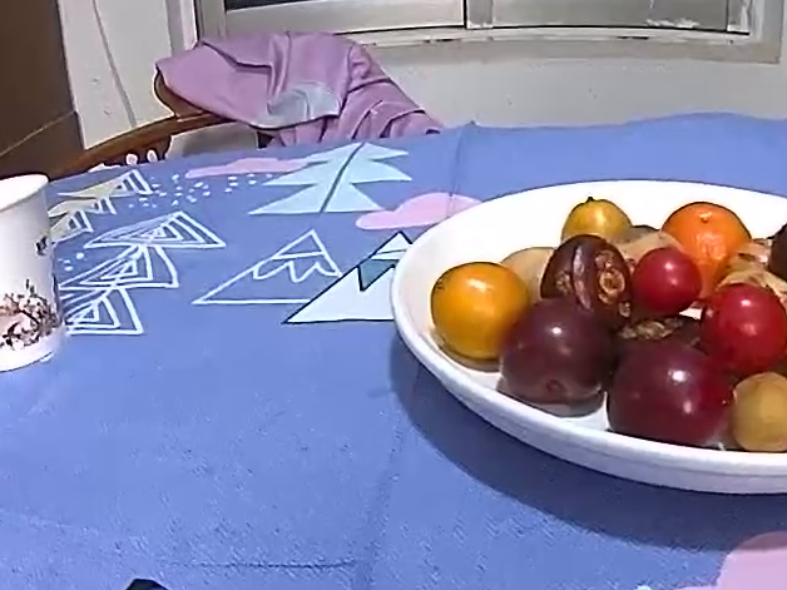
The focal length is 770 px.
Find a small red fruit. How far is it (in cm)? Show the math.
Location: (747, 326)
Endpoints: (710, 298), (783, 358)
Size in the image = sqrt((783 - 710)**2 + (358 - 298)**2) = 94 px
Actual size ~ 3.3 cm
Depth = focal length * actual size / size in the image = 770 * 3.3 / 94 = 27.0 cm
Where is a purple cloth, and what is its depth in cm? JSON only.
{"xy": [308, 89], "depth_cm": 106.7}
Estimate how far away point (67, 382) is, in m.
0.324
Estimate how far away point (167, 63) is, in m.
1.065
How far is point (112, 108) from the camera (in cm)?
131.9
